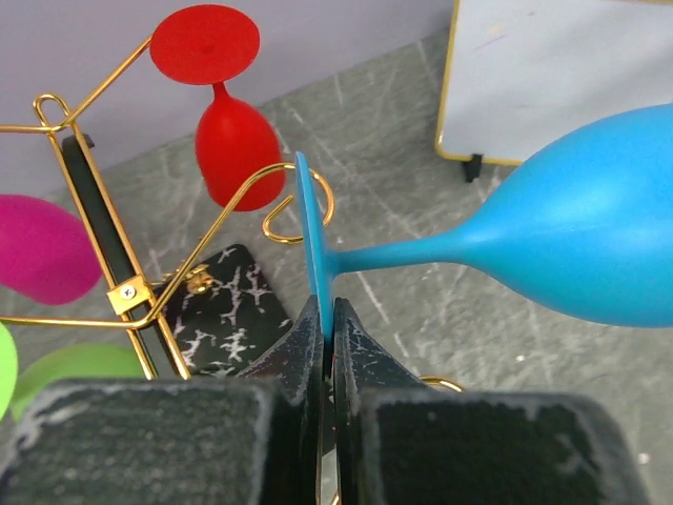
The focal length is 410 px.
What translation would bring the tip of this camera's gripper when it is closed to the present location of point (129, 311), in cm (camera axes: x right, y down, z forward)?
(-11.0, 1.1, 6.7)

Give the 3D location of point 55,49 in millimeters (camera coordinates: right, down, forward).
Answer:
(-282, -207, 410)

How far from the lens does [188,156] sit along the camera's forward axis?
0.578 metres

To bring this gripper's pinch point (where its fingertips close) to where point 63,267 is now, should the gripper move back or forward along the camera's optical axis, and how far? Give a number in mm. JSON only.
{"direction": "forward", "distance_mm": 193}

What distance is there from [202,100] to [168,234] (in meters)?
0.187

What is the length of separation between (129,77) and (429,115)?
39.8 centimetres

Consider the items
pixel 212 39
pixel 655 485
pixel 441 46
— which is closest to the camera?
pixel 212 39

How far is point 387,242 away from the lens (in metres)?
0.534

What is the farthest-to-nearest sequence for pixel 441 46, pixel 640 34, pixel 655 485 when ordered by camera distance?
pixel 441 46 > pixel 640 34 > pixel 655 485

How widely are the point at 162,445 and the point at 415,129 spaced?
60.8 centimetres

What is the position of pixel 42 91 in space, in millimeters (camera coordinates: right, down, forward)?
(-316, -177, 439)

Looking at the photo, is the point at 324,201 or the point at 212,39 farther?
the point at 324,201

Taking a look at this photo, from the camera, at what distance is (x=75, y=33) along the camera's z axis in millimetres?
406

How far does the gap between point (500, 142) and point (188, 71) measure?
0.411m

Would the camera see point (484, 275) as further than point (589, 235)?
Yes

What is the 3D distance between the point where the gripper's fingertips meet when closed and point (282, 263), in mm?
379

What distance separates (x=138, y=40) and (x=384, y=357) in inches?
19.30

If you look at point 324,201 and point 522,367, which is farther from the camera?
point 324,201

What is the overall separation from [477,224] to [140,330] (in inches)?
6.95

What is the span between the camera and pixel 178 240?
533 mm

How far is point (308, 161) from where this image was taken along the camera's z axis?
1.882 ft

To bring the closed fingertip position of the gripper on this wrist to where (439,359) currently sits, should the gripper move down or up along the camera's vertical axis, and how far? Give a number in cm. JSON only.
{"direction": "down", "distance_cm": 10.3}

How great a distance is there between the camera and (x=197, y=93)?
1.772ft

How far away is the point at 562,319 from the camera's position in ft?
1.630

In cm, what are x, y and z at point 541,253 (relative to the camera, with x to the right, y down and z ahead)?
(6.3, -0.1, 12.6)

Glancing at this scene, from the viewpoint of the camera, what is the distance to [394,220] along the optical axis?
1.780 feet

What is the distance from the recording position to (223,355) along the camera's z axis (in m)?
0.463
